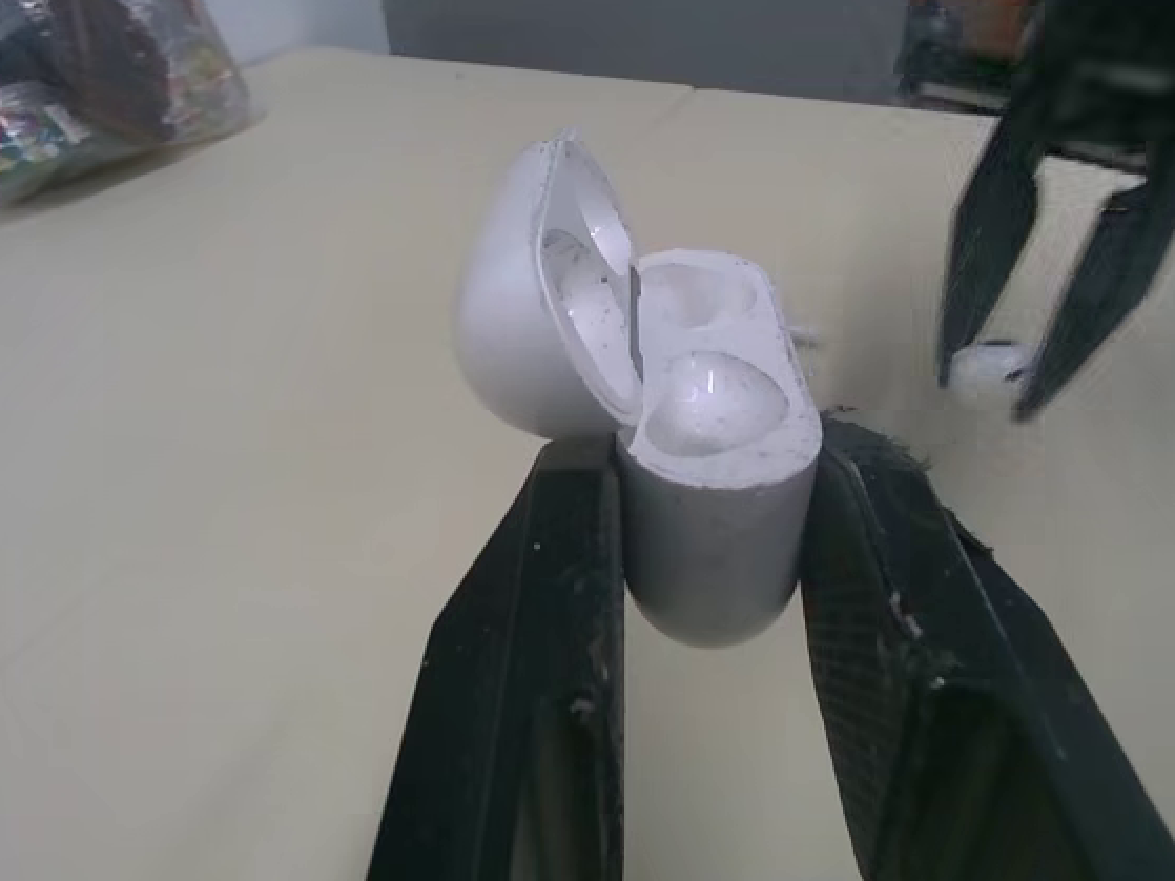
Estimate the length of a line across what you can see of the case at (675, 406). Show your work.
Physical span: about 4.9 cm
Opposite edges: (504, 183), (795, 561)
Span in pixels = sqrt((795 - 504)^2 + (561 - 183)^2) = 477 px
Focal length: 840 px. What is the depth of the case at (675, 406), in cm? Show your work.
Depth = focal length * physical span / span in pixels = 840 * 4.9 / 477 = 8.6 cm
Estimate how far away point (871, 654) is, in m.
0.07
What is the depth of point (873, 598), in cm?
6.6
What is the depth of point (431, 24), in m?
0.83
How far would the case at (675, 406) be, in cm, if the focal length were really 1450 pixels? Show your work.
Depth = focal length * physical span / span in pixels = 1450 * 4.9 / 477 = 14.9 cm
